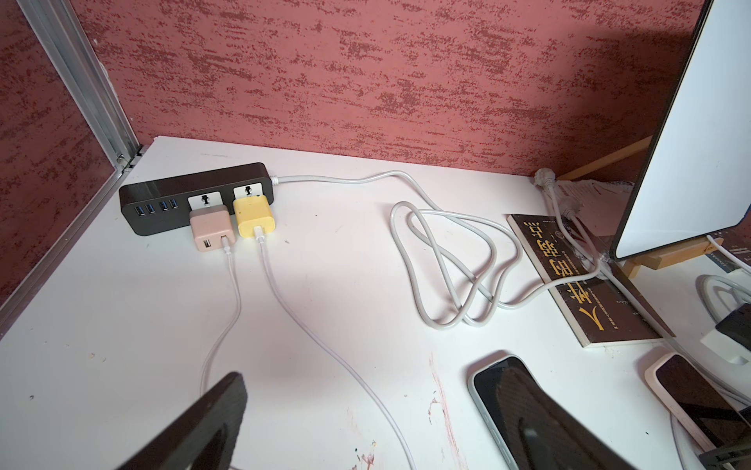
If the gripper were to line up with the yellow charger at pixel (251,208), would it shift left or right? Going by the photo, left.
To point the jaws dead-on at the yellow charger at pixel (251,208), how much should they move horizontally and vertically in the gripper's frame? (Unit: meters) Move the gripper 0.153 m to the left and 0.036 m down.
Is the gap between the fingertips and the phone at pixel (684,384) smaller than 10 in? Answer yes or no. no
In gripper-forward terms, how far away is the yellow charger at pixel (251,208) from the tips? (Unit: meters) 0.248 m forward.
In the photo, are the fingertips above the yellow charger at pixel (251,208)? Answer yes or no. No.
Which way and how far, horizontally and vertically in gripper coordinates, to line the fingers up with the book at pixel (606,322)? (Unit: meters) The sideways and vertical offset from the gripper's axis to the book at pixel (606,322) is 0.302 m to the right and 0.161 m down.
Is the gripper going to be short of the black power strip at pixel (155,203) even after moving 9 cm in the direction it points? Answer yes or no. yes
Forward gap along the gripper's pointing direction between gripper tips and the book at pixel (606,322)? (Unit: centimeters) 19.2 cm more.
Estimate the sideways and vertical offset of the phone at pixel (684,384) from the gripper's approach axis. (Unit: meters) To line the gripper up with the phone at pixel (684,384) in its own frame, it should move 0.360 m to the right and 0.194 m down.
